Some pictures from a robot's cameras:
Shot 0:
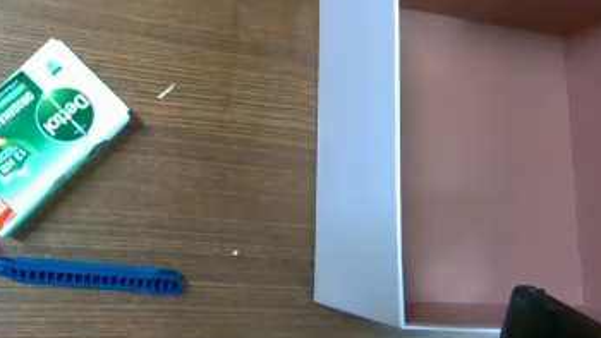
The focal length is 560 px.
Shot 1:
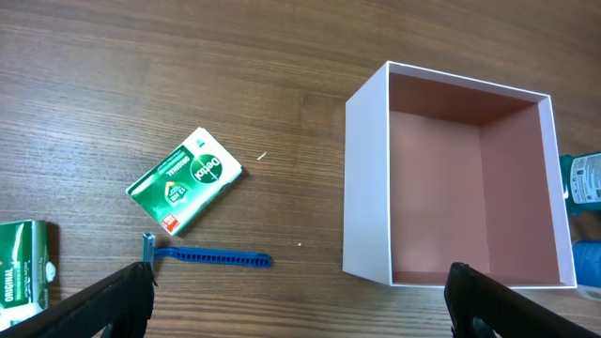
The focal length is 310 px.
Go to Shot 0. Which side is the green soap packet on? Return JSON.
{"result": "left"}

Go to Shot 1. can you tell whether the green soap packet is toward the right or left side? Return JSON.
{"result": "left"}

